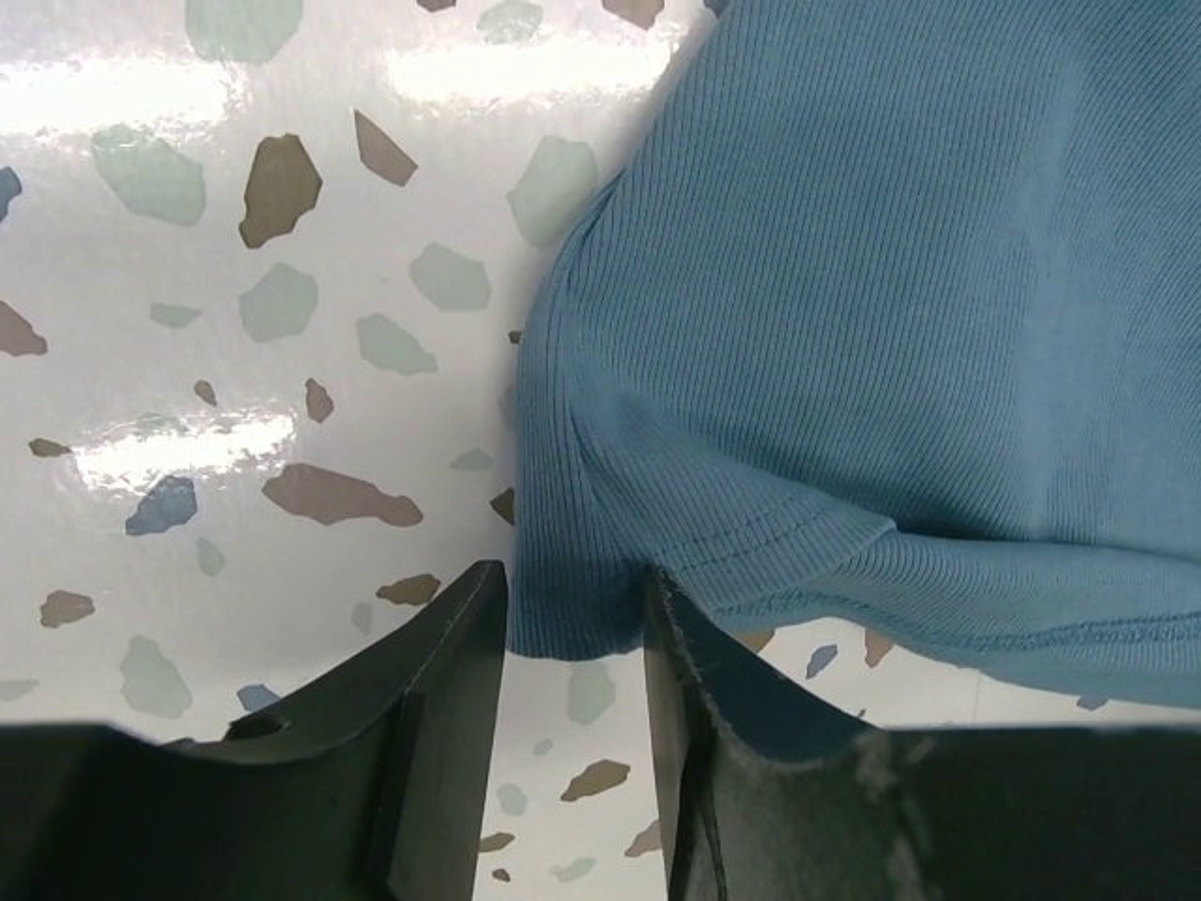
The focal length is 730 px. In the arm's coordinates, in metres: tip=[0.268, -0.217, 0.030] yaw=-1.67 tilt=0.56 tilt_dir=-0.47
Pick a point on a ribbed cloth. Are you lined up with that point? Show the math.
Ribbed cloth: pixel (860, 351)
Going straight down, the gripper lands at: (572, 577)
Error right in the picture ≈ 0.064 m
Error up in the picture ≈ 0.044 m
Picture right, in the arm's axes = (cos(yaw), sin(yaw)) = (cos(-1.67), sin(-1.67)) = (-0.099, -0.995)
Picture up, in the arm's axes = (-sin(yaw), cos(yaw)) = (0.995, -0.099)
Move = error right × picture right + error up × picture up = 0.064 × (-0.099, -0.995) + 0.044 × (0.995, -0.099) = (0.037, -0.068) m
Target = tip + move = (0.268, -0.217) + (0.037, -0.068) = (0.305, -0.285) m
Distance to move = √(0.037² + (-0.068)²) = 0.077 m
Lined up (within 0.02 m)? 0.077 ≥ 0.02, so no
